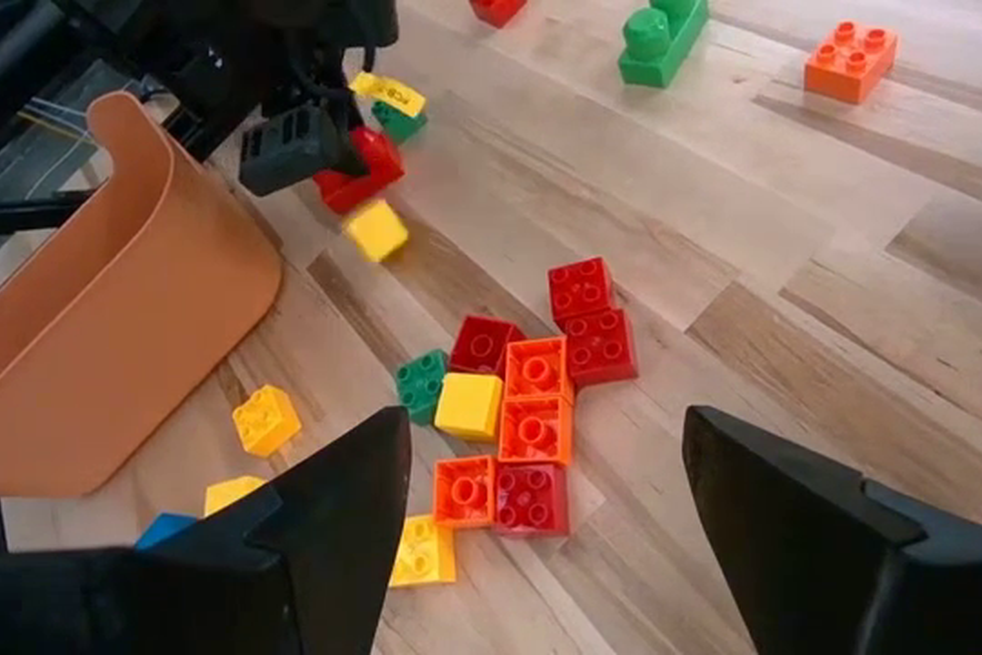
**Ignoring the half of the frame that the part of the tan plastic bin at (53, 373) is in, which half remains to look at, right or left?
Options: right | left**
right

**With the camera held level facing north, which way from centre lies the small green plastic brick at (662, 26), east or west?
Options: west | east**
east

